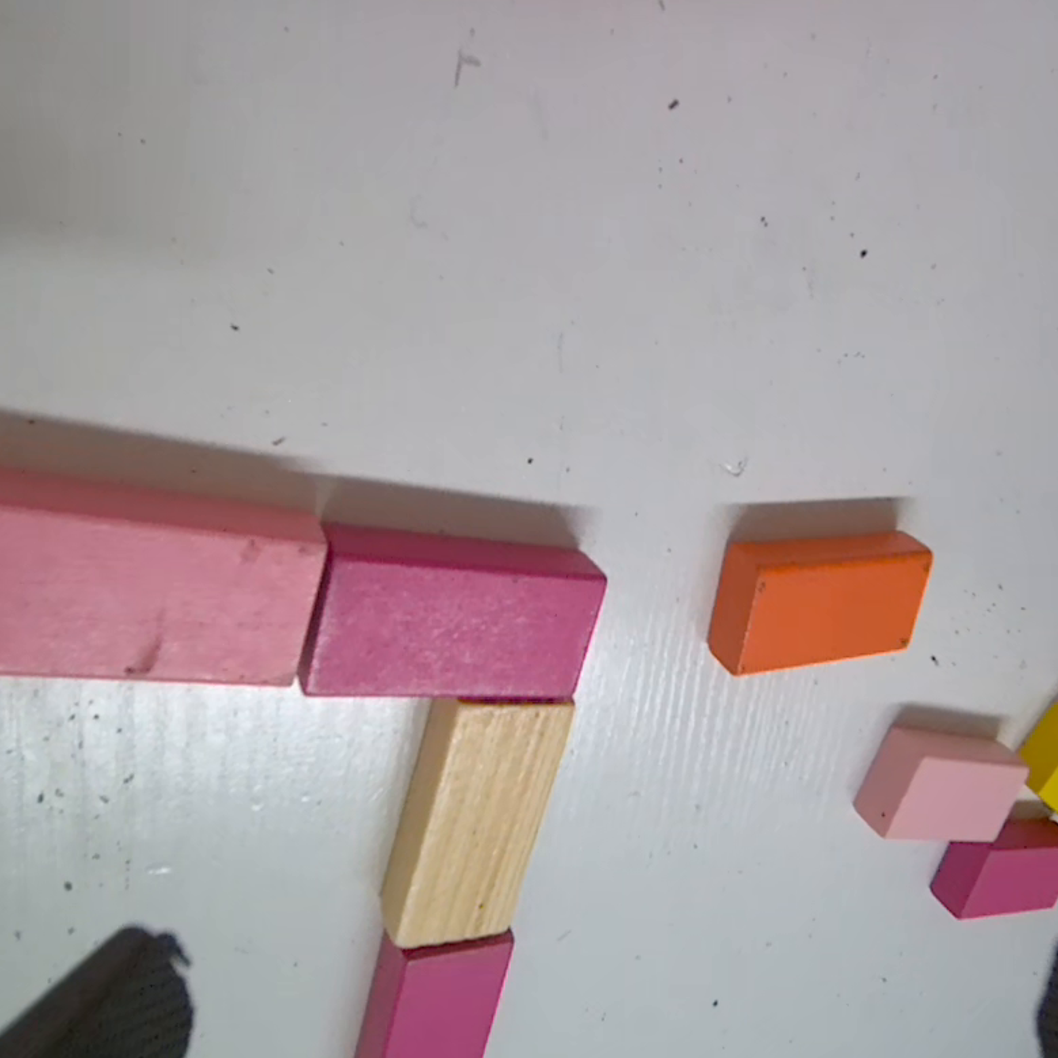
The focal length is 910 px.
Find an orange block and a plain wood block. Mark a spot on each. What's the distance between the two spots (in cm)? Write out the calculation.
Orange block: pixel (810, 598), depth ≈ 23.1 cm
Plain wood block: pixel (484, 774), depth ≈ 20.2 cm
Offset in the image plane ≈ 8.5 cm
Depth offset = 23.1 − 20.2 = 2.9 cm
Distance = √(offset in the image plane² + depth offset²) = √(8.5² + 2.9²) = 9.0 cm
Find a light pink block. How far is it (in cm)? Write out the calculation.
Pixel: (945, 785)
Edge pixels: (933, 839), (949, 735)
Size in the image = √((949 − 933)² + (839 − 735)²) = 105 px
Real size ≈ 3.4 cm
Distance from the camera = focal length × real size / size in the image = 910 × 3.4 / 105 = 29.5 cm
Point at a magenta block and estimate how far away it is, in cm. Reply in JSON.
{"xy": [429, 1012], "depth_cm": 21.8}
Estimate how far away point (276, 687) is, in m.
0.186
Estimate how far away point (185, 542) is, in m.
0.153
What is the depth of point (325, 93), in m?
0.154
